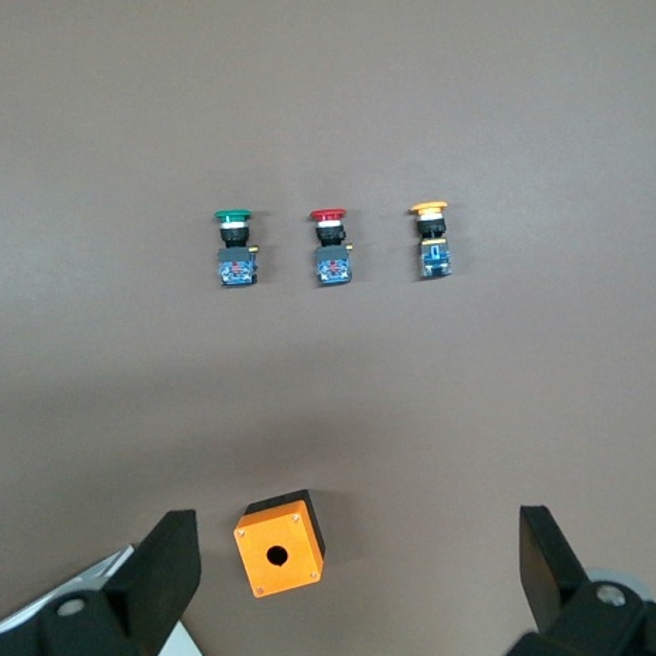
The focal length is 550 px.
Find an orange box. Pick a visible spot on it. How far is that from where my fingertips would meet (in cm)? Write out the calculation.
Where the fingertips would meet: at (359, 518), depth ≈ 16.4 cm
Orange box: at (276, 532), depth ≈ 56.6 cm
Ahead = object depth − fingertip depth = 56.6 − 16.4 = 40.2 cm
Right of the fingertips ≈ -11.3 cm
Down from the fingertips ≈ 16.2 cm
Straight-line distance = √(ahead² + right² + down²) = √(40.2² + (-11.3)² + 16.2²) = 44.8 cm
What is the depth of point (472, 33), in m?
0.574
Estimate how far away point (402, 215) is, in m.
0.593
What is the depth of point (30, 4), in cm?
56.3
